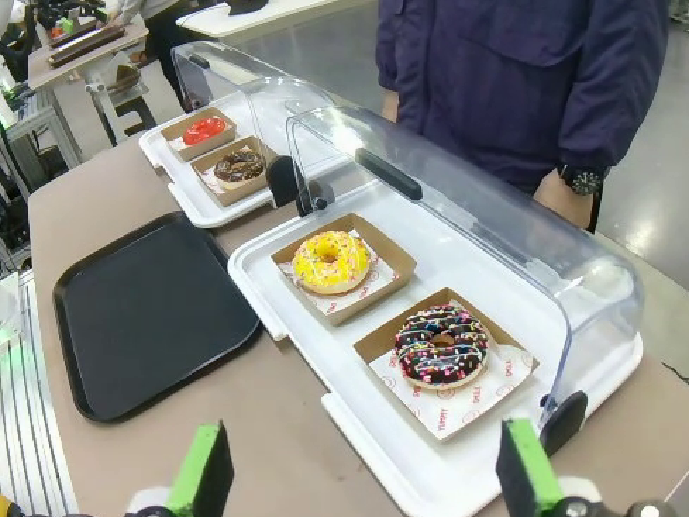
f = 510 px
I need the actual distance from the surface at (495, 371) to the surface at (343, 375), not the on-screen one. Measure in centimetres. 15.2 centimetres
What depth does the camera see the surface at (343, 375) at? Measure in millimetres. 502 millimetres
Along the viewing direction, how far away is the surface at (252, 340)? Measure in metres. 0.577 metres
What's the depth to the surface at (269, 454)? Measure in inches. 18.5 inches
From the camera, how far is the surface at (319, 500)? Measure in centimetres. 41.9 centimetres
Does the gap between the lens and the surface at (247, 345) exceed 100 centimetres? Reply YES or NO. NO
